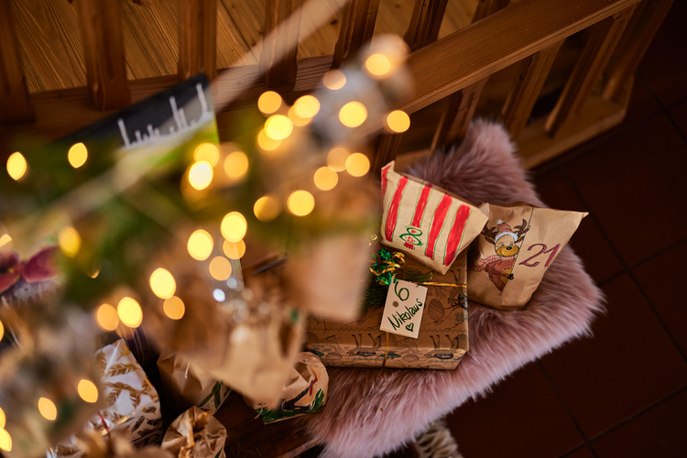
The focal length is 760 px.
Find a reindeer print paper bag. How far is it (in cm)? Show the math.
Position in the image: (517, 252)
Edge pixels: (474, 300), (553, 210)
Apparent size = √((553 - 474)² + (300 - 210)²) = 120 px
Physical size ≈ 15.5 cm
Distance = focal length · physical size / apparent size = 760 · 15.5 / 120 = 98.2 cm
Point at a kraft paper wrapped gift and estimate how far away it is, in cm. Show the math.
Position in the image: (398, 348)
Edge pixels: (318, 355), (466, 311)
Apparent size = √((466 - 318)² + (355 - 311)²) = 154 px
Physical size ≈ 19.6 cm
Distance = focal length · physical size / apparent size = 760 · 19.6 / 154 = 96.7 cm
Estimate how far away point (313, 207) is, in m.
0.61
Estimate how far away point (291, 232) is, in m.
0.60
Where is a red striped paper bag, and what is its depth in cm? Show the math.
Position in the image: (426, 220)
Edge pixels: (382, 189), (465, 247)
Apparent size = √((465 - 382)² + (247 - 189)²) = 101 px
Physical size ≈ 12.6 cm
Distance = focal length · physical size / apparent size = 760 · 12.6 / 101 = 94.8 cm
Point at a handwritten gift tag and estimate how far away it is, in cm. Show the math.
Position in the image: (404, 309)
Edge pixels: (398, 334), (408, 281)
Apparent size = √((408 - 398)² + (334 - 281)²) = 54 px
Physical size ≈ 6.9 cm
Distance = focal length · physical size / apparent size = 760 · 6.9 / 54 = 97.1 cm
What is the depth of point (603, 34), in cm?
110.8
